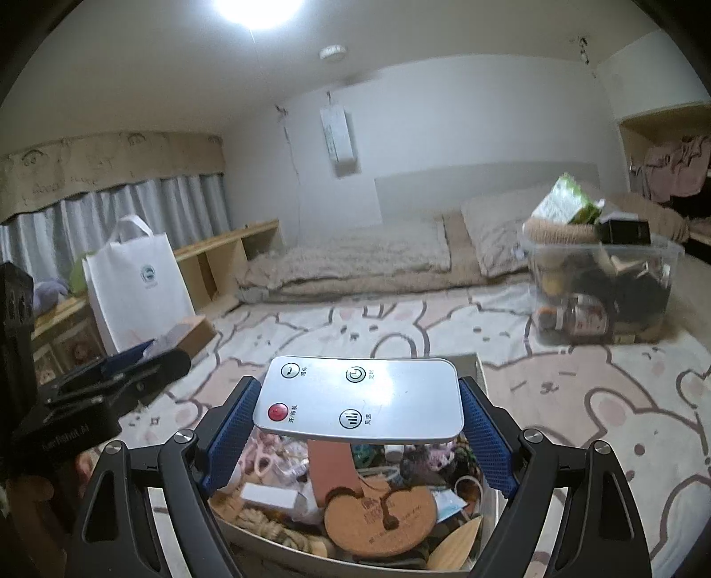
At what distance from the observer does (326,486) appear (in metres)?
0.21

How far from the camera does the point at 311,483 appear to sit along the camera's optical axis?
0.701 ft

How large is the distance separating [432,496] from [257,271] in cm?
107.6

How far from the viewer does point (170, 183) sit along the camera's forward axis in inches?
39.91

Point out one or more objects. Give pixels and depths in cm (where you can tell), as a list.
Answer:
- clear bin [600, 285]
- cork board [380, 518]: 17.6 cm
- bedspread [578, 378]: 33.8 cm
- silver remote [360, 400]: 10.5 cm
- open white box [477, 372]

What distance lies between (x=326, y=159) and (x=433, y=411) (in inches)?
53.60

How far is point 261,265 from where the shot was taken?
1.13m

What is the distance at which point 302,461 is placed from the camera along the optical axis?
26.0 centimetres

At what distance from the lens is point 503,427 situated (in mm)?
75

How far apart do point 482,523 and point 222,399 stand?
532 mm

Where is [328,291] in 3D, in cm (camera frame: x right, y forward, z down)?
(-10.4, 94.6, -5.0)

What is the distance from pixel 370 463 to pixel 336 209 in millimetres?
1243

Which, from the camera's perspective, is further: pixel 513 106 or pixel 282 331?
pixel 513 106

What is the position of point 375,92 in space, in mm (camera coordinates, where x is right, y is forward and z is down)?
(82, 1003, -1003)

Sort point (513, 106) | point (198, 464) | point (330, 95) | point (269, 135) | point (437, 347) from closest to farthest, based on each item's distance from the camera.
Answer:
point (198, 464) < point (437, 347) < point (513, 106) < point (330, 95) < point (269, 135)

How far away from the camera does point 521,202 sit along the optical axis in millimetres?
855

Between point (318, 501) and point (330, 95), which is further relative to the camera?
point (330, 95)

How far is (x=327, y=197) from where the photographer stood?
1296 mm
